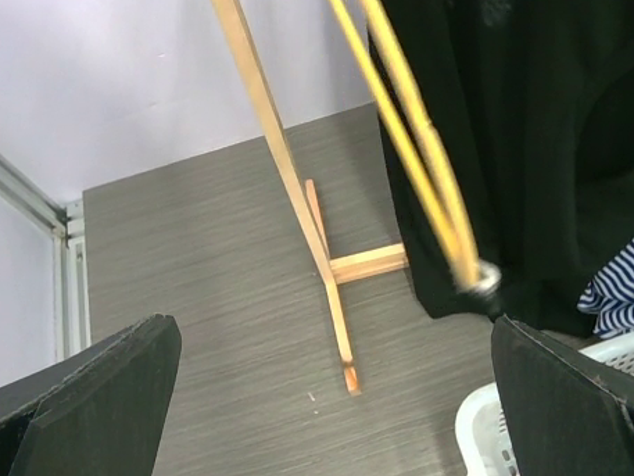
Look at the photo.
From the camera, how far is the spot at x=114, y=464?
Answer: 0.108 m
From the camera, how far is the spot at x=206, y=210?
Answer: 0.727 m
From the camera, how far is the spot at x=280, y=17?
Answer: 0.618 m
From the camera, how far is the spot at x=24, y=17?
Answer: 0.553 m
